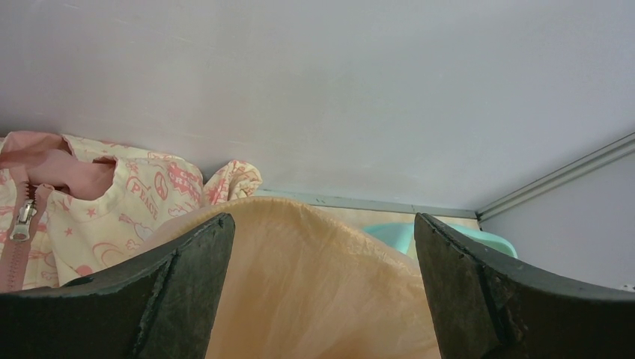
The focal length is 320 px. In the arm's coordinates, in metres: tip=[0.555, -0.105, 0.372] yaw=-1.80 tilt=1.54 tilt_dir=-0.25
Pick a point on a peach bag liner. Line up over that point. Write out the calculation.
Peach bag liner: at (323, 297)
Going straight down, the gripper lands at: (250, 289)
Gap right in the picture ≈ 0.050 m
Gap up in the picture ≈ -0.001 m
Picture right, in the arm's axes = (cos(yaw), sin(yaw)) = (cos(-1.80), sin(-1.80)) = (-0.227, -0.974)
Picture up, in the arm's axes = (-sin(yaw), cos(yaw)) = (0.974, -0.227)
Move = gap right × picture right + gap up × picture up = 0.050 × (-0.227, -0.974) + (-0.001) × (0.974, -0.227) = (-0.012, -0.048) m
Target = tip + move = (0.555, -0.105) + (-0.012, -0.048) = (0.543, -0.153) m
Length of the move = √((-0.012)² + (-0.048)²) = 0.049 m
Lined up before moving (within 0.02 m)? 0.049 ≥ 0.02, so no
